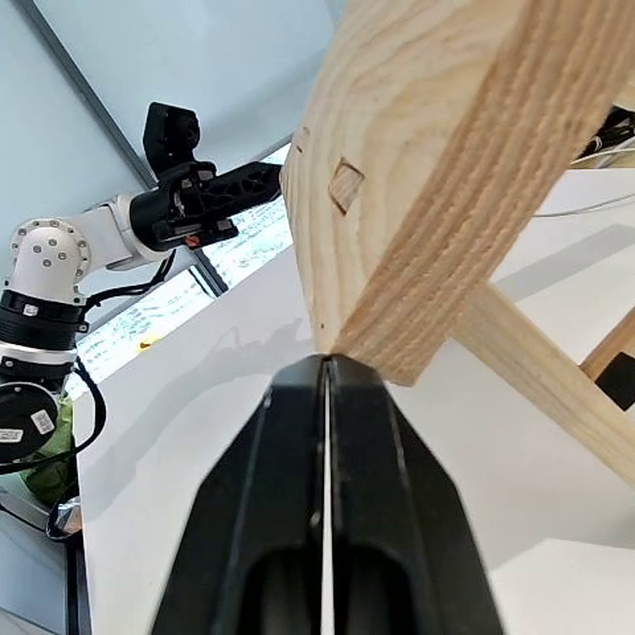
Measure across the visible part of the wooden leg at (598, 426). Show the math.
Physical size ~ 1.8 cm
Edges: (582, 444), (616, 407)
Size in the image = sqrt((616 - 582)**2 + (444 - 407)**2) = 50 px
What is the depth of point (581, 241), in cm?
40.5
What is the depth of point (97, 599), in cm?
32.9
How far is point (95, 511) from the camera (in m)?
0.416
